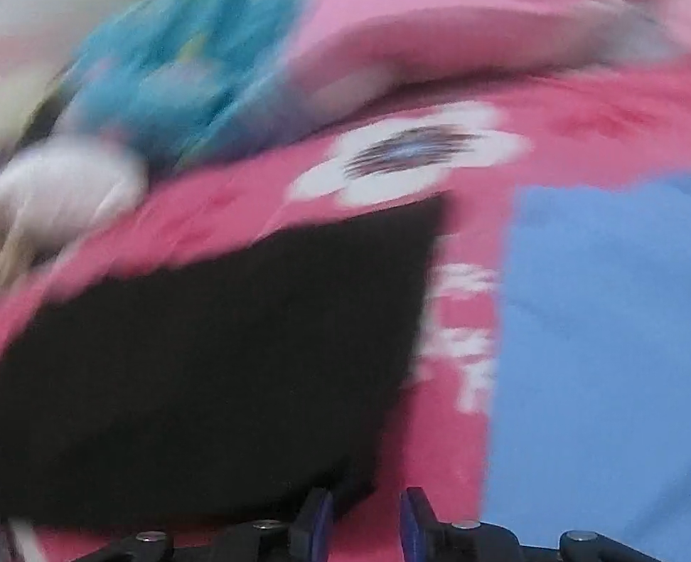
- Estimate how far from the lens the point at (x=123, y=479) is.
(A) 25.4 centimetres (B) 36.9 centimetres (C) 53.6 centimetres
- (A)
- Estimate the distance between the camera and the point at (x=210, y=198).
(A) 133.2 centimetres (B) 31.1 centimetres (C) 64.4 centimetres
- (C)
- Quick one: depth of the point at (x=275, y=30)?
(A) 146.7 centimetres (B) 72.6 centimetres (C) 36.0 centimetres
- (B)
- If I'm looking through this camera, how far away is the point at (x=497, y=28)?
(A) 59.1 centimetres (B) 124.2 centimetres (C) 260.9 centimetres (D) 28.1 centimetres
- (A)
